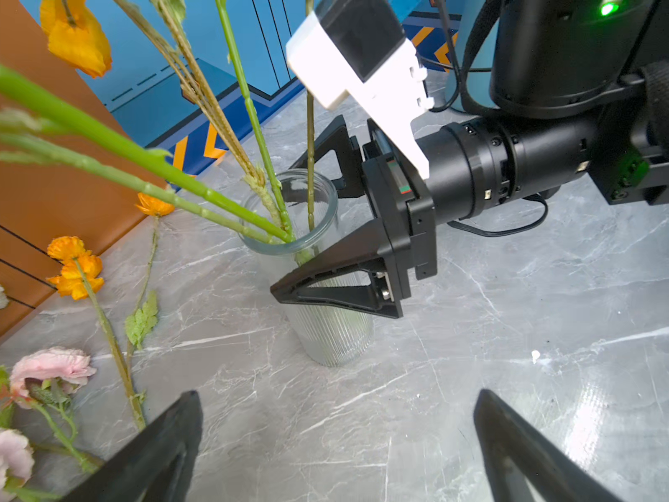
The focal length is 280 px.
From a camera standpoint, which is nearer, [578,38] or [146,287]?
[578,38]

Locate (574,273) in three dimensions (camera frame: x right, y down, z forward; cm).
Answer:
(28.4, 2.5, 32.7)

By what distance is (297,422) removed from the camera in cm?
29.5

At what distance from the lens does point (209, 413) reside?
0.31 metres

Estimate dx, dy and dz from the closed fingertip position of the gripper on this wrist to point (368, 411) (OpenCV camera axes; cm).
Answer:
(3.4, 10.4, 19.4)

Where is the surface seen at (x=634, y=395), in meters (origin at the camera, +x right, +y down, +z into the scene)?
(0.280, 0.126, 0.259)

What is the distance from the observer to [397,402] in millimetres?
289

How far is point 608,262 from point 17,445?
0.66 metres

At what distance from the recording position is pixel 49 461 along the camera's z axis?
314 millimetres

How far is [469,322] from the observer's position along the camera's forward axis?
0.32 metres

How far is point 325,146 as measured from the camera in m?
0.22

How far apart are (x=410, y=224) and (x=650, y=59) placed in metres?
0.13

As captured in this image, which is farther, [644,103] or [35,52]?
[35,52]

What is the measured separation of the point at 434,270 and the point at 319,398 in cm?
20.1

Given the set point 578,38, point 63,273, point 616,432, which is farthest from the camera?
point 63,273

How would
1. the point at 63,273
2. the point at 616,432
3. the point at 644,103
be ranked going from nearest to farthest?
1. the point at 644,103
2. the point at 616,432
3. the point at 63,273

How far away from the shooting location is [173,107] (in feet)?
1.64

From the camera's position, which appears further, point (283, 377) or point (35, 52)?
point (35, 52)

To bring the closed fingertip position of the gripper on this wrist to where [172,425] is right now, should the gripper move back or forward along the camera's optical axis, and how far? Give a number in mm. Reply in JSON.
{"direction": "back", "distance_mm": 20}

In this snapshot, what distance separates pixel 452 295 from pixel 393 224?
0.24 m

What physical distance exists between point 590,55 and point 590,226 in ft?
1.07

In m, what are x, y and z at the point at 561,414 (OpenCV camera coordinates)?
(0.212, 0.143, 0.261)

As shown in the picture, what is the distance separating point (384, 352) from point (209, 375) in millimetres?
207

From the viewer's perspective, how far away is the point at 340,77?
4.91 inches

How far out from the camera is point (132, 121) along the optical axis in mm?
462

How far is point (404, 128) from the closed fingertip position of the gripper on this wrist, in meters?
0.13

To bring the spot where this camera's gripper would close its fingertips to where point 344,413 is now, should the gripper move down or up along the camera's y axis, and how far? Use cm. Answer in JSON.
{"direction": "down", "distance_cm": 10.7}
